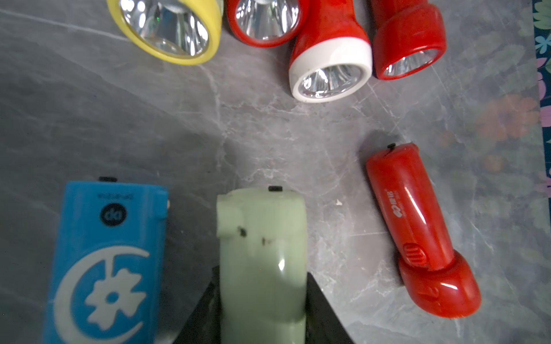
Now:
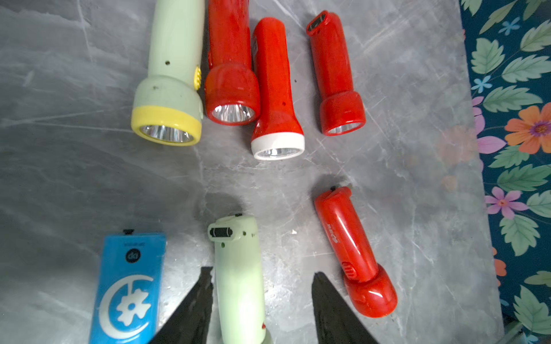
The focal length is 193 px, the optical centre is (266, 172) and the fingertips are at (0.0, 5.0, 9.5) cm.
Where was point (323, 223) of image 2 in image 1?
[380, 191]
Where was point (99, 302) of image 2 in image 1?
[55, 291]
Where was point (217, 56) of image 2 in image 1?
out of view
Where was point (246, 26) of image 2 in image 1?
out of view
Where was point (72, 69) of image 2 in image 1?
out of view
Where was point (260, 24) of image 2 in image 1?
out of view
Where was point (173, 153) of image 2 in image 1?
[177, 77]
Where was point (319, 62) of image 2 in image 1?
out of view
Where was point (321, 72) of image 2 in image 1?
out of view
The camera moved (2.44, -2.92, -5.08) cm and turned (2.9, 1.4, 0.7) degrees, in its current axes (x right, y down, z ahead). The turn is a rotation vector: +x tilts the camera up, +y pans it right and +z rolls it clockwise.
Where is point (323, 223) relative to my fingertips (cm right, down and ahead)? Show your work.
Match in image 1: (380, 191)
Lens distortion: small
With the camera's turn undone = (380, 191) rotated by (-2.9, -1.4, -0.7) degrees = (375, 199)
Parallax in x = 375 - 323 = 52 px
Pixels from centre = 375 - 266 = 109 px
Depth = (focal length * move right - pixels from centre * move ahead) / parallax = (193 * 2.44 - 109 * (-5.08)) / 52 = (470.92 - (-553.72)) / 52 = 1024.64 / 52 = 19.7 cm
Right of the camera: about 5.8 cm
Down from the camera: about 4.8 cm
From the fingertips = (right, down, depth) - fingertips = (5.8, 4.8, 19.7) - (0.0, 5.0, 9.5) = (5.8, -0.2, 10.2) cm
Between the fingers? no
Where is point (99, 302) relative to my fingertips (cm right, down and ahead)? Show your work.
Match in image 1: (55, 291)
Lens distortion: small
With the camera's turn undone = (55, 291) rotated by (-2.9, -1.4, -0.7) degrees = (38, 311)
Parallax in x = 38 - 99 = -61 px
Pixels from centre = 38 - 266 = -228 px
Depth = (focal length * move right - pixels from centre * move ahead) / parallax = (193 * 2.44 - (-228) * (-5.08)) / (-61) = (470.92 - 1158.24) / (-61) = -687.32 / (-61) = 11.3 cm
Right of the camera: about -9.8 cm
Down from the camera: about 7.2 cm
From the fingertips = (right, down, depth) - fingertips = (-9.8, 7.2, 11.3) - (0.0, 5.0, 9.5) = (-9.8, 2.2, 1.8) cm
Between the fingers? no
